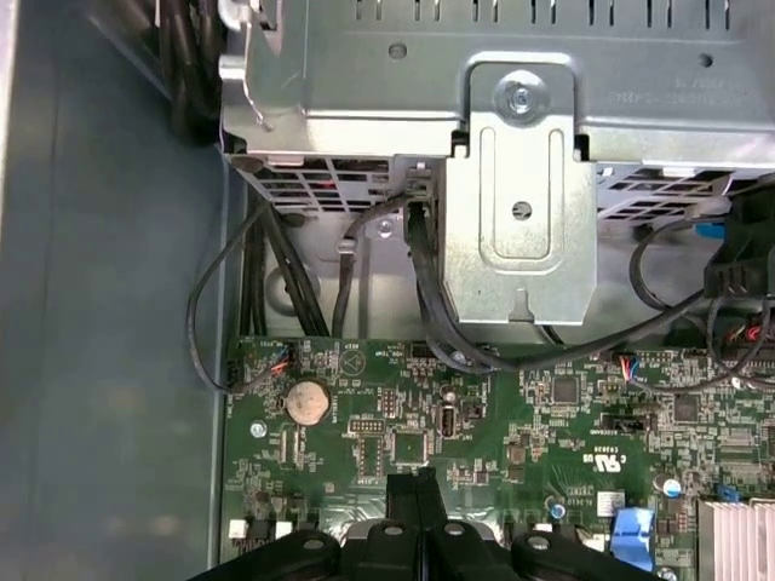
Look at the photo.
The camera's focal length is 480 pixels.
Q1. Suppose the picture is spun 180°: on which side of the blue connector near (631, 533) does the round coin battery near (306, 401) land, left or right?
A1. right

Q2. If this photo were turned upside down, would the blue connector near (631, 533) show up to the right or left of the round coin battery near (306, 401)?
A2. left

